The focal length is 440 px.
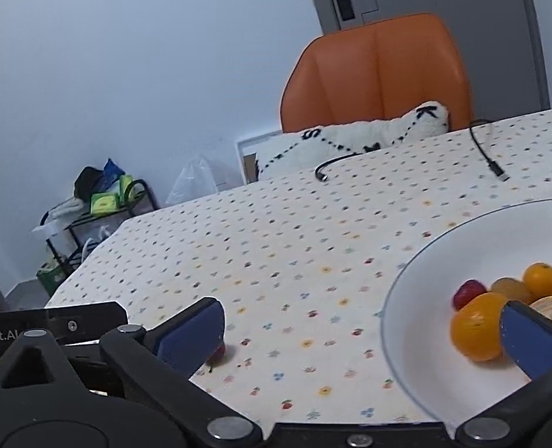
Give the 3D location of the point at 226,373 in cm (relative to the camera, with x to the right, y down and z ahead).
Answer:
(-3.8, 10.7, 30.1)

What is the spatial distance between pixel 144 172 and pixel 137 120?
0.25m

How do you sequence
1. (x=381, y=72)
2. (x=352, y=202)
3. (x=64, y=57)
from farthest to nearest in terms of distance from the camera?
(x=64, y=57) > (x=381, y=72) > (x=352, y=202)

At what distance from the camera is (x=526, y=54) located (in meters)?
1.49

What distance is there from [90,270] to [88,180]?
1.56 m

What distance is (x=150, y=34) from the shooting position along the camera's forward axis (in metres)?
1.74

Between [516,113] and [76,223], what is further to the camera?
[76,223]

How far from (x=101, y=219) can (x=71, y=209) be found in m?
0.20

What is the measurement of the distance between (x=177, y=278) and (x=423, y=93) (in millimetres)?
707

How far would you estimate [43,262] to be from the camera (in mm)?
2448

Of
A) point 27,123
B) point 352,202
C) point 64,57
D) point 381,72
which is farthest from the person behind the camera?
point 27,123

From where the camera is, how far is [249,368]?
29.9 centimetres

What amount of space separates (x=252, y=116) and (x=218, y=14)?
459 mm

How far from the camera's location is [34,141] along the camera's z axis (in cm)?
208.1

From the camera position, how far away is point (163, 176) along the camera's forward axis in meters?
2.04

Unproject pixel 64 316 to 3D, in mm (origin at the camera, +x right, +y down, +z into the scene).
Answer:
(-106, 46, 194)

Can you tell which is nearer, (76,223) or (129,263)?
(129,263)

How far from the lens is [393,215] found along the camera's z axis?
1.360ft

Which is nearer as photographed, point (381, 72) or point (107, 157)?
point (381, 72)

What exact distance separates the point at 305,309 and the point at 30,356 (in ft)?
0.89

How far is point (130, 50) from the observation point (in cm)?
178.5

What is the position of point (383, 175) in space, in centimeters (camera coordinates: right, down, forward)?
(12.8, -5.9, 51.4)

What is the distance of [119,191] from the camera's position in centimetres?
192.6
